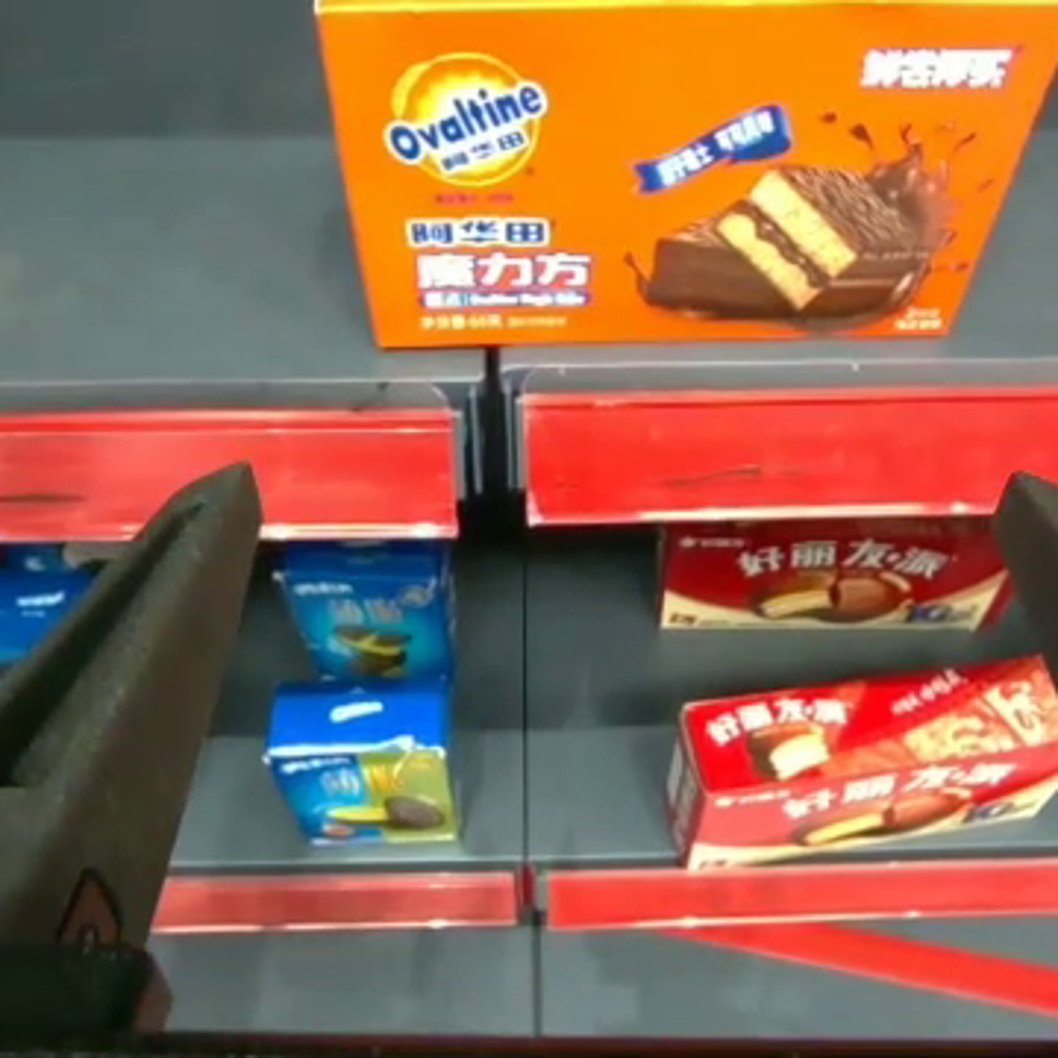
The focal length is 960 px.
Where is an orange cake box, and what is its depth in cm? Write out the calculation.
Location: (703, 163)
Edge pixels: (345, 173), (1012, 173)
Size in the image = 1012 − 345 = 667 px
Physical size ≈ 17.9 cm
Depth = focal length × physical size ÷ size in the image = 960 × 17.9 ÷ 667 = 25.8 cm
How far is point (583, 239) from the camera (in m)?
0.272
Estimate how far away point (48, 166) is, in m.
0.362
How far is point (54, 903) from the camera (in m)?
0.072
